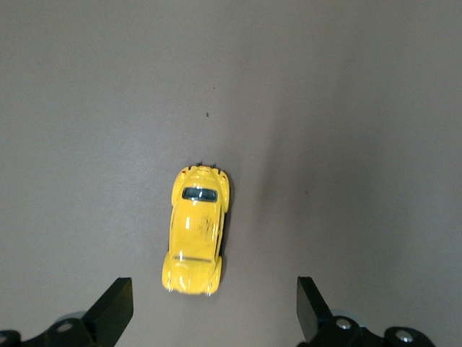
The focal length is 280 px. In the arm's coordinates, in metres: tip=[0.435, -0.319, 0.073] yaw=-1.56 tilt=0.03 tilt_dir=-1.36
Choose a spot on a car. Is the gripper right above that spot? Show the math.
Car: pixel (196, 230)
Spot straight below the gripper: (217, 253)
Error right in the picture ≈ -0.016 m
Error up in the picture ≈ 0.019 m
Picture right, in the arm's axes = (cos(yaw), sin(yaw)) = (cos(-1.56), sin(-1.56)) = (0.011, -1.000)
Picture up, in the arm's axes = (-sin(yaw), cos(yaw)) = (1.000, 0.011)
Move = error right × picture right + error up × picture up = -0.016 × (0.011, -1.000) + 0.019 × (1.000, 0.011) = (0.019, 0.016) m
Target = tip + move = (0.435, -0.319) + (0.019, 0.016) = (0.454, -0.303) m
Length of the move = √(0.019² + 0.016²) = 0.025 m
Lined up (within 0.02 m)? 0.025 ≥ 0.02, so no
